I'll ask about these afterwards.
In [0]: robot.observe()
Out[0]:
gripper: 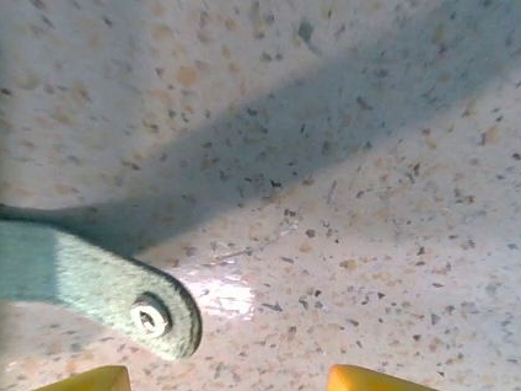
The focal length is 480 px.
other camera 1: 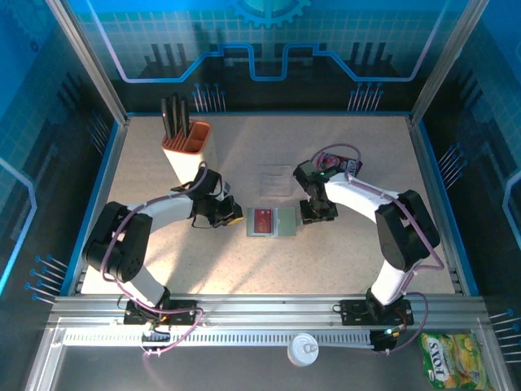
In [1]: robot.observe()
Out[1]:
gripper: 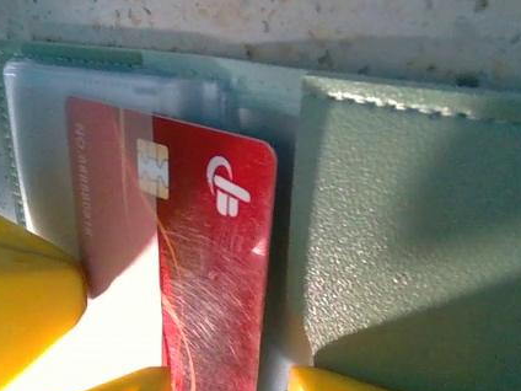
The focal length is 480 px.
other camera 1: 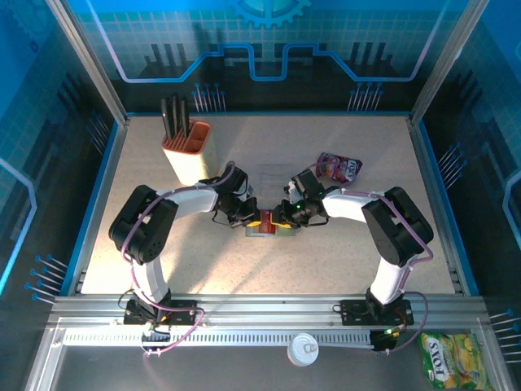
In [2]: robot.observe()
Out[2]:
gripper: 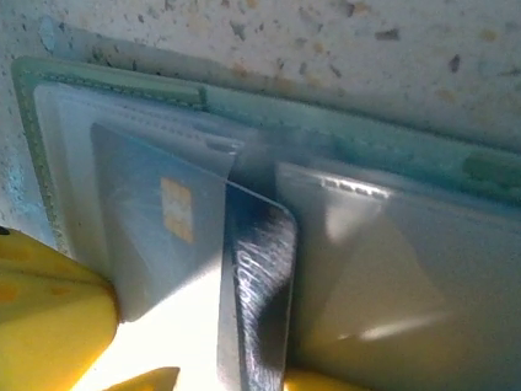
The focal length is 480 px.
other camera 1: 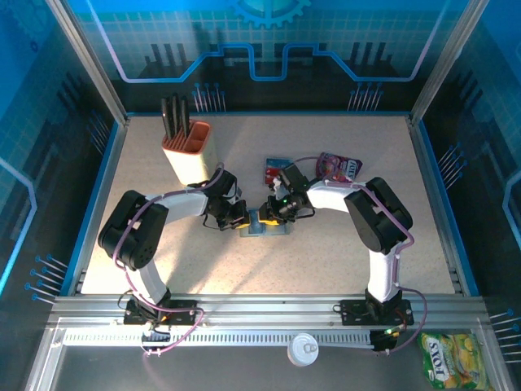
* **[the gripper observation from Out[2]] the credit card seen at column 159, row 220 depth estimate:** 9.6 cm.
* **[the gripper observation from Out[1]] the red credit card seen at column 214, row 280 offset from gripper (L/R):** Left by 0.3 cm.
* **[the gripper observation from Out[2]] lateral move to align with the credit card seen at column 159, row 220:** Left by 1.4 cm.
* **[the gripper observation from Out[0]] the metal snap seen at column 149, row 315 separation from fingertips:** 3.5 cm.
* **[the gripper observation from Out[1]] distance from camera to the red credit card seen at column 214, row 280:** 9.3 cm.
